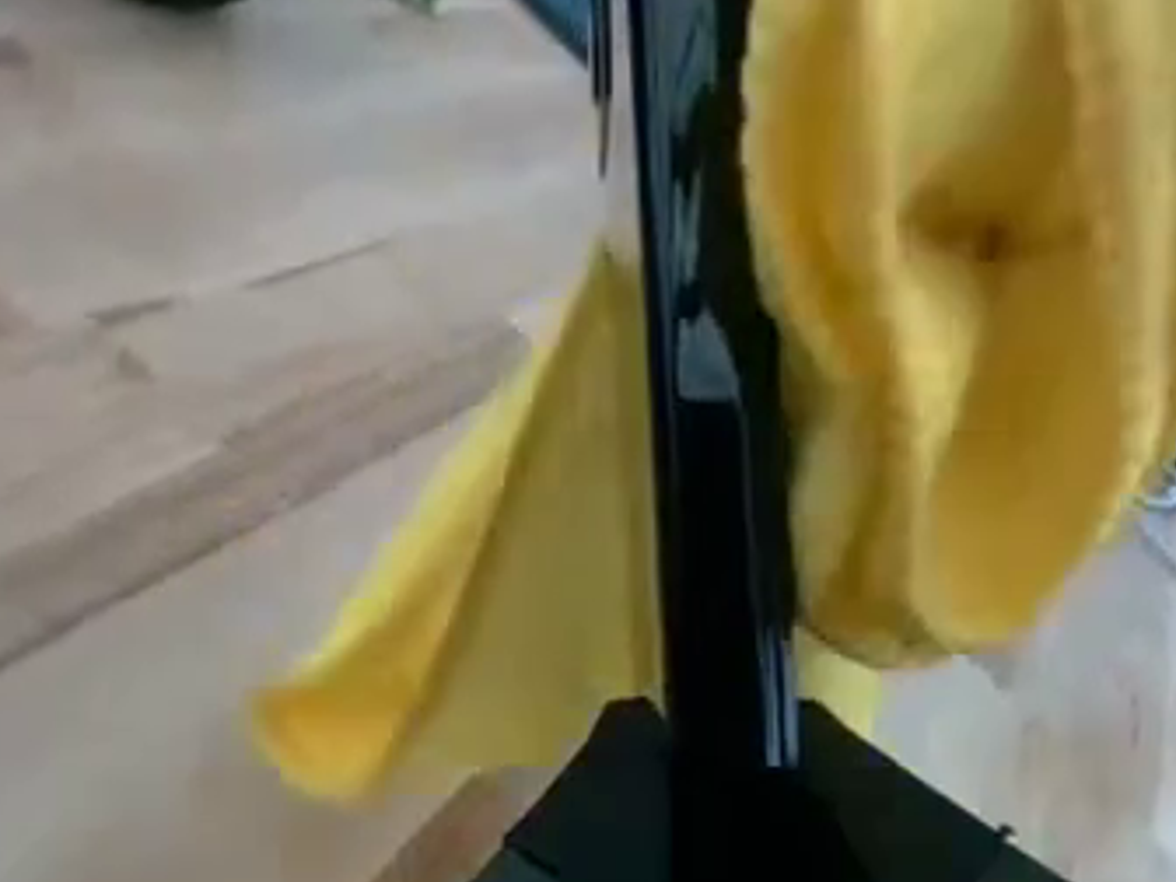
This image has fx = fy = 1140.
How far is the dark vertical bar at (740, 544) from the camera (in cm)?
8.8
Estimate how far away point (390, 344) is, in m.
0.333
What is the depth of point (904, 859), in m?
0.073
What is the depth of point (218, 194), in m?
0.328
